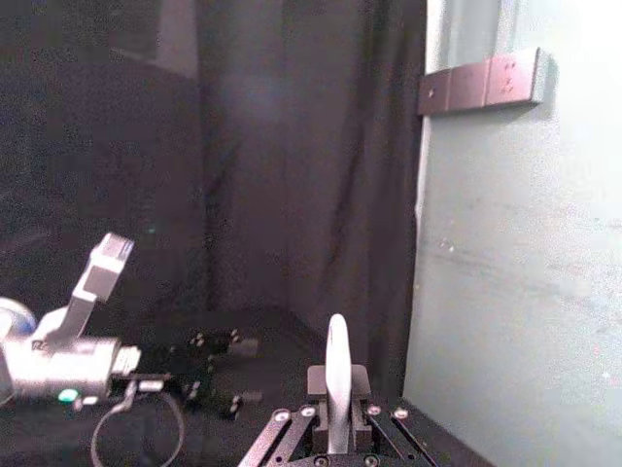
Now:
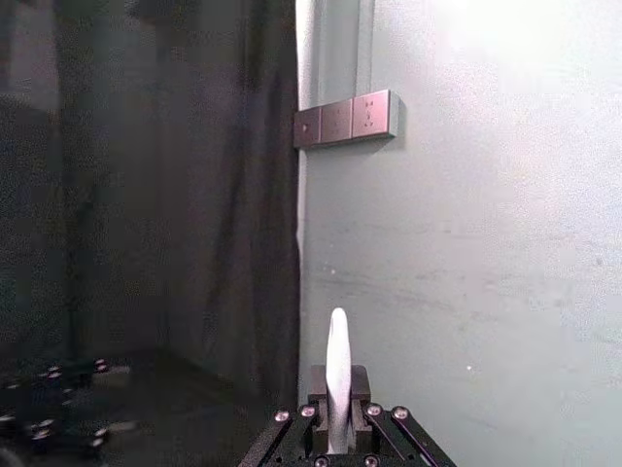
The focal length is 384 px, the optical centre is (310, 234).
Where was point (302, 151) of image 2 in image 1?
[427, 118]
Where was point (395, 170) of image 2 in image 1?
[535, 143]
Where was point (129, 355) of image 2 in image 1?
[254, 310]
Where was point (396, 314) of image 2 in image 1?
[520, 302]
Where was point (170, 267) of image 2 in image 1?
[291, 233]
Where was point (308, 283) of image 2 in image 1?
[424, 257]
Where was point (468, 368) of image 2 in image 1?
[605, 375]
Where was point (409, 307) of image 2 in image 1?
[537, 298]
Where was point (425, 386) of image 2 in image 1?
[547, 383]
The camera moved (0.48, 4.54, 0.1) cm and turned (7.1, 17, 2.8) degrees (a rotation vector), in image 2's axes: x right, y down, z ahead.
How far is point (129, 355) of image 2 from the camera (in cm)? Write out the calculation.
Match in image 1: (254, 310)
Lens distortion: small
Without the rotation = (254, 310) rotated by (-7.1, -17, -2.8) degrees = (130, 377)
Disparity in y = 377 - 355 = 22 px
Pixels from centre = 377 - 234 = 143 px
Depth = (focal length * move down - pixels from centre * move ahead) / disparity = (384 * 4.54 - 143 * 0.1) / 22 = (1743.36 - 14.3) / 22 = 1729.06 / 22 = 78.6 cm
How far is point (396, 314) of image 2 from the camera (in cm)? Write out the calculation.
Match in image 1: (520, 302)
Lens distortion: small
Without the rotation = (520, 302) rotated by (-7.1, -17, -2.8) degrees = (397, 336)
Disparity in y = 336 - 314 = 22 px
Pixels from centre = 336 - 234 = 102 px
Depth = (focal length * move down - pixels from centre * move ahead) / disparity = (384 * 4.54 - 102 * 0.1) / 22 = (1743.36 - 10.2) / 22 = 1733.16 / 22 = 78.8 cm
